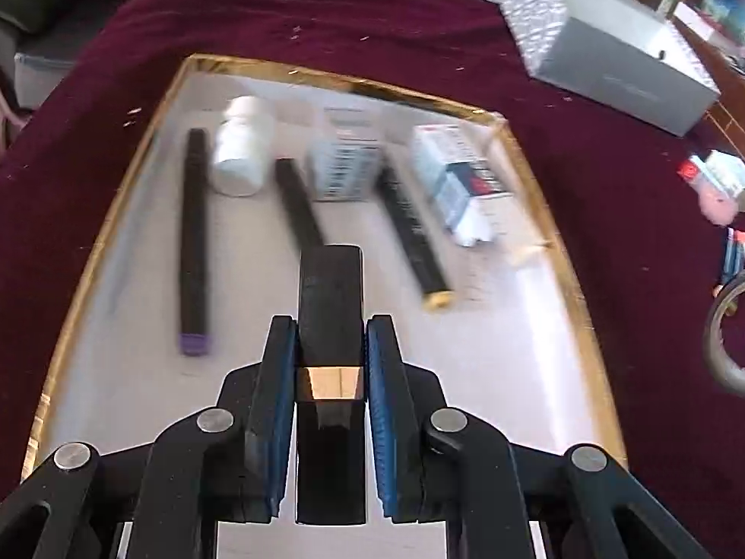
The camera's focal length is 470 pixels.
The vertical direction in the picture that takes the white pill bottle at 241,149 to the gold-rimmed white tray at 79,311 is down.
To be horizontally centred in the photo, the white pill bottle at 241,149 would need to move right.
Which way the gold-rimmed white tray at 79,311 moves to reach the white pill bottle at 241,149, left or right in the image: right.
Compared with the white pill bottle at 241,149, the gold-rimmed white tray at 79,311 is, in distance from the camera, closer.
